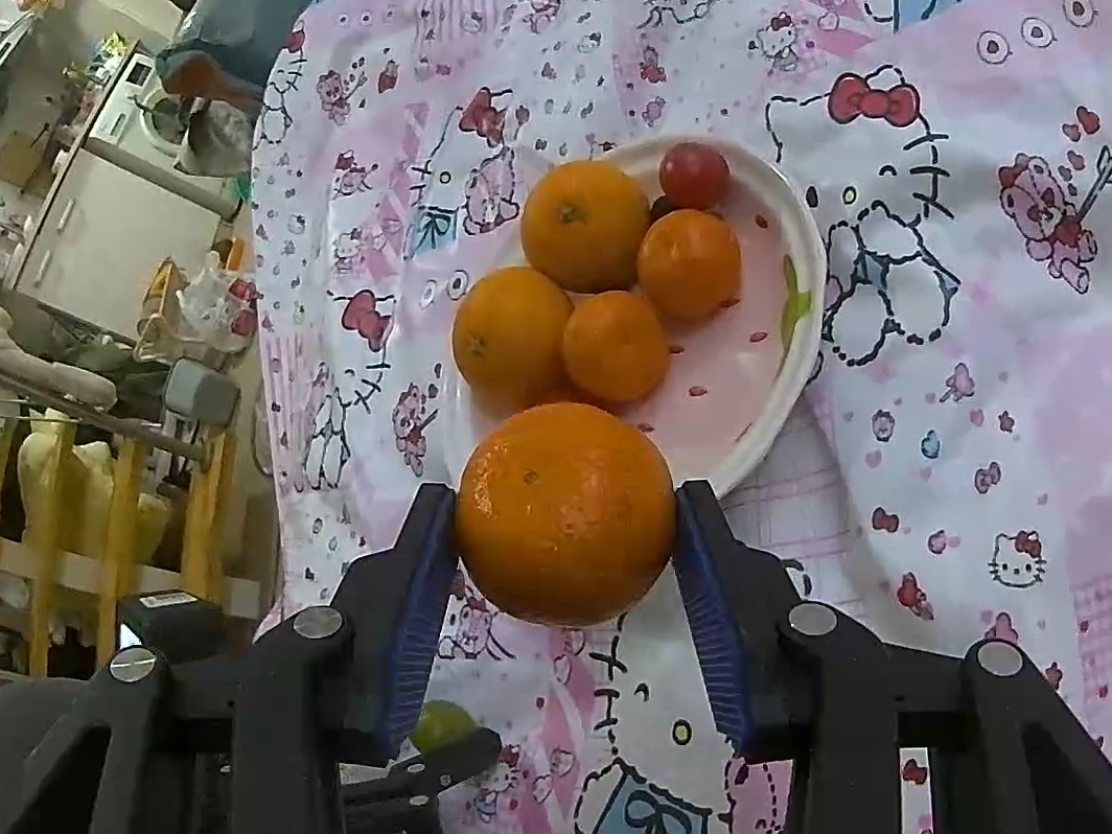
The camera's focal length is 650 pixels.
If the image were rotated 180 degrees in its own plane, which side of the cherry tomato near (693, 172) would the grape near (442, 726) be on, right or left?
right
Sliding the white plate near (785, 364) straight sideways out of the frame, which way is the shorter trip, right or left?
right
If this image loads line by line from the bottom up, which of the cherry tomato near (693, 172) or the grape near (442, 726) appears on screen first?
the grape
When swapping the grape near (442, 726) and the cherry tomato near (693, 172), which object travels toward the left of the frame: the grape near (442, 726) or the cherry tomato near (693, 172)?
the cherry tomato
